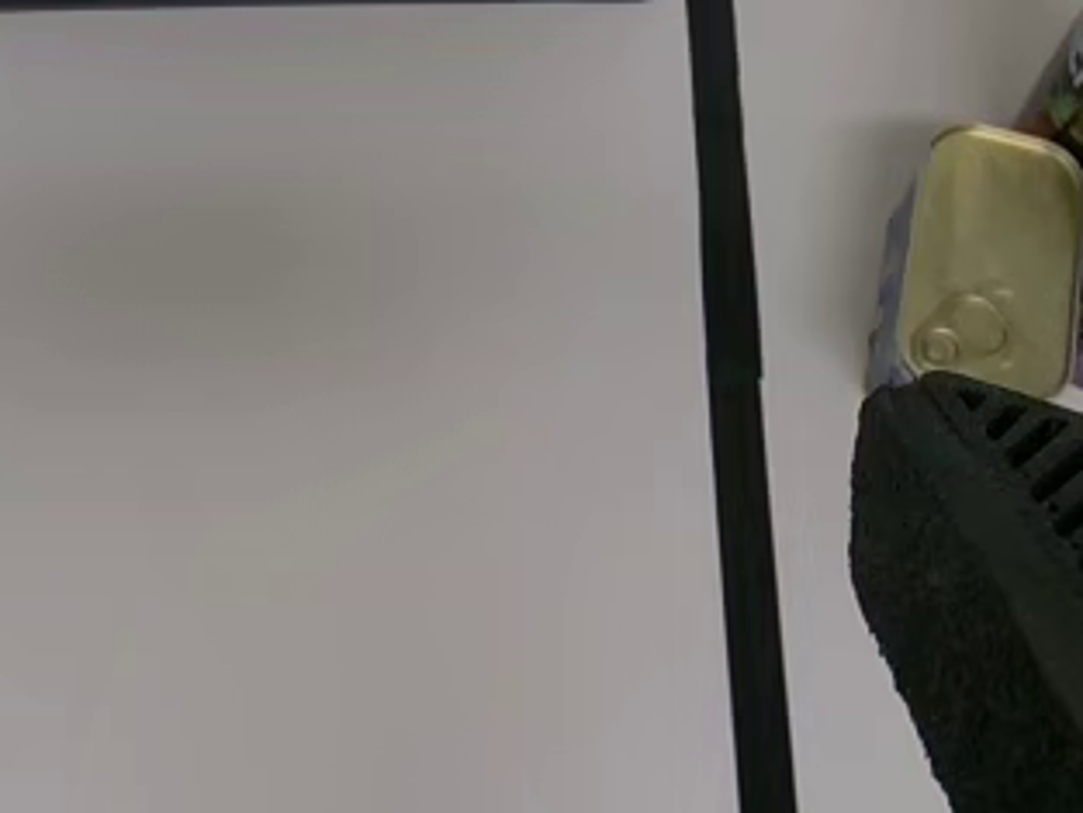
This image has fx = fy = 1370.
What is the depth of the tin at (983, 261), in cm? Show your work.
True size ≈ 6.3 cm
Opposite edges: (886, 253), (1082, 270)
Size in pixels = √((1082 - 886)² + (270 - 253)²) = 197 px
Depth = focal length × true size / size in pixels = 1370 × 6.3 / 197 = 43.8 cm
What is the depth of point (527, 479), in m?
0.454
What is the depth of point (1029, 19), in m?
0.545
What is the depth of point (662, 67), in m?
0.527
